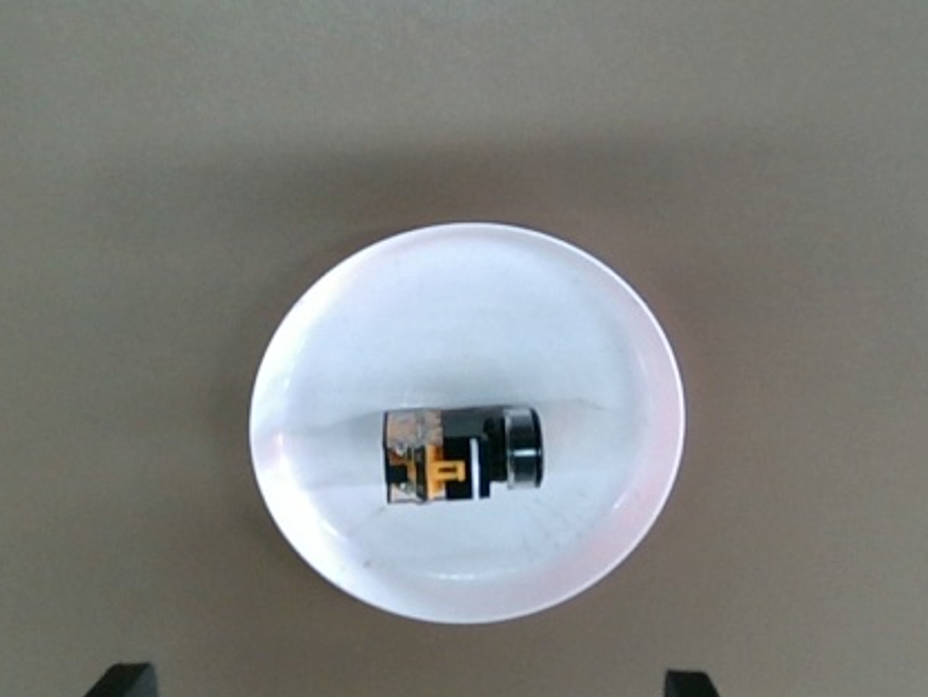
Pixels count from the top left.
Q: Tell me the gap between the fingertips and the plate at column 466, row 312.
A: ~8.6 in
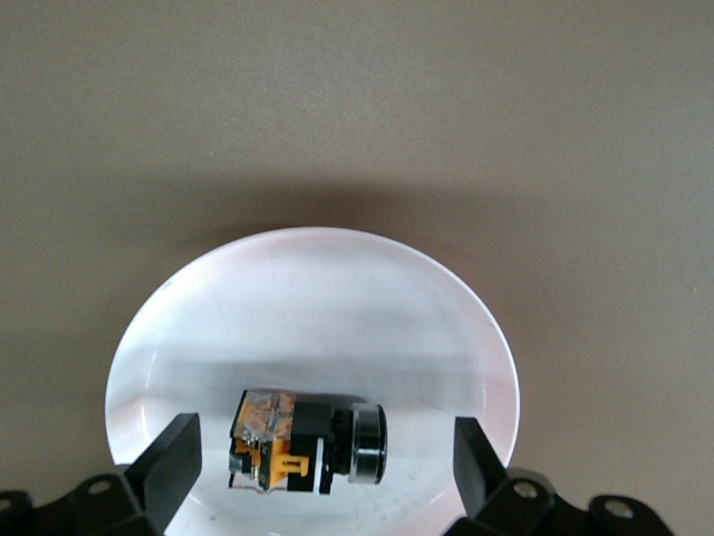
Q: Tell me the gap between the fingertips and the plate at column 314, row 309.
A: ~2.1 in
